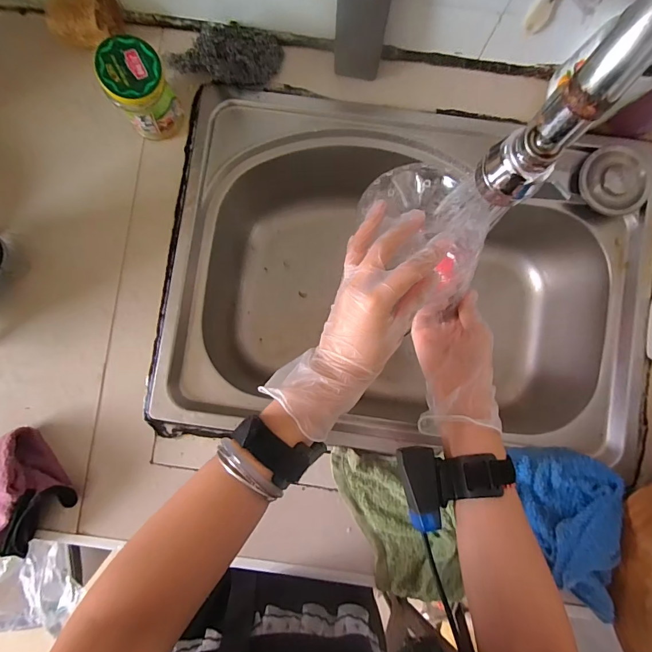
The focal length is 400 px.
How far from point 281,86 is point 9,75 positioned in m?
0.357

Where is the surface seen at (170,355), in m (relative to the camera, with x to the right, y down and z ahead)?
(-0.188, 0.036, 0.477)

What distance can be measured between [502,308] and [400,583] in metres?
0.418

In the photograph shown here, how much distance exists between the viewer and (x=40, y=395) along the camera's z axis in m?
0.479

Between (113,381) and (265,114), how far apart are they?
37.9cm

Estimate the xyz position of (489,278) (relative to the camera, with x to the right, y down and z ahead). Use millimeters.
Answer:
(262, -76, 633)

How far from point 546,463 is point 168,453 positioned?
1.462 ft

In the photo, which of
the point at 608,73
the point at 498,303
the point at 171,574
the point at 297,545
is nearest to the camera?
the point at 608,73

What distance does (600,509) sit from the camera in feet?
1.443

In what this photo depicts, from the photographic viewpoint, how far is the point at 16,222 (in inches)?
19.91

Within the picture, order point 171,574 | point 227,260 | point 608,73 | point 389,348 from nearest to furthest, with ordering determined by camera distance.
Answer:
point 608,73
point 171,574
point 389,348
point 227,260

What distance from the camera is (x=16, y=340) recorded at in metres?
0.479

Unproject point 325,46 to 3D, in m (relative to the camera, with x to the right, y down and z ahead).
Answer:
(-0.001, -0.360, 0.509)

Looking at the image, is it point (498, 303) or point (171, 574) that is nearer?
point (171, 574)

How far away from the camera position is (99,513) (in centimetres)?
48.5

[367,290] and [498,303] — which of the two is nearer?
[367,290]

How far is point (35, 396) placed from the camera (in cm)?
47.9

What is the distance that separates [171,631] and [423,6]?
603mm

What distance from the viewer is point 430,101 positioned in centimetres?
54.2

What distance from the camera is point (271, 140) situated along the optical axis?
49.8cm

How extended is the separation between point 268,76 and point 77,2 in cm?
22.9

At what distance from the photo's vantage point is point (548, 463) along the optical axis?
46.1cm

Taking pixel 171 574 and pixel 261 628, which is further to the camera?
pixel 261 628
